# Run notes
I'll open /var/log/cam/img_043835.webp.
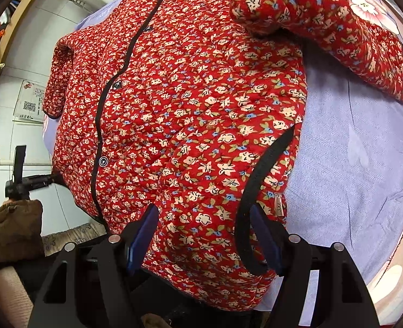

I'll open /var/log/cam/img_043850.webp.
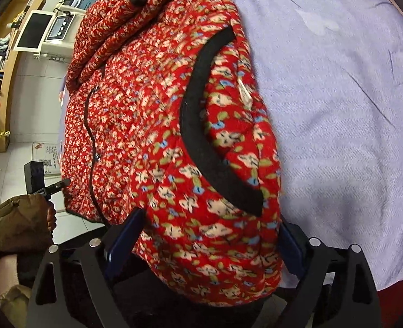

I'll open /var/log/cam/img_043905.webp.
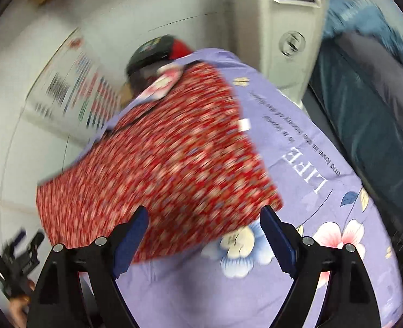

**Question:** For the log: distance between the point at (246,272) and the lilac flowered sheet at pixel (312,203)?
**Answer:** 168 millimetres

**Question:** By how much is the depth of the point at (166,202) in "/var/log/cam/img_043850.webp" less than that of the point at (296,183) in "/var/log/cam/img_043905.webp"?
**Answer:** 163 millimetres

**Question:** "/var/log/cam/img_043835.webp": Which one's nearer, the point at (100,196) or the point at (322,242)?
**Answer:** the point at (322,242)

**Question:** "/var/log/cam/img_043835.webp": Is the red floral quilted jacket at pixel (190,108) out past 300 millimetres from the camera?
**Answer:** no

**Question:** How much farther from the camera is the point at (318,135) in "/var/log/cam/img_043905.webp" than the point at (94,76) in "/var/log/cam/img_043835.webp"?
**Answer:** 38 millimetres

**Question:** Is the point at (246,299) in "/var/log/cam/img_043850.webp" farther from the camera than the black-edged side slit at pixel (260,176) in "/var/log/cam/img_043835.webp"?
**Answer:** no

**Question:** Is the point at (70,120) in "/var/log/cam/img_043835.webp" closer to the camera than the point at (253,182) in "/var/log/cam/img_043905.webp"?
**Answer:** no

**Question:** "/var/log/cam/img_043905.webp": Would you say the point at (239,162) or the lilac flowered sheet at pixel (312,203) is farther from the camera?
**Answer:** the lilac flowered sheet at pixel (312,203)

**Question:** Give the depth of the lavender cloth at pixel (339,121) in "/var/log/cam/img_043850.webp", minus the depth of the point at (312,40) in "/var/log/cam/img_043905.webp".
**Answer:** -441 millimetres

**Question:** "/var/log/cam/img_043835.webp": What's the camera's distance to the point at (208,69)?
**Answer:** 173 millimetres

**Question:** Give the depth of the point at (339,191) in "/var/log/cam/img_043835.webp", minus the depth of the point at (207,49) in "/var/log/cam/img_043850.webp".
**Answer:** 45 millimetres

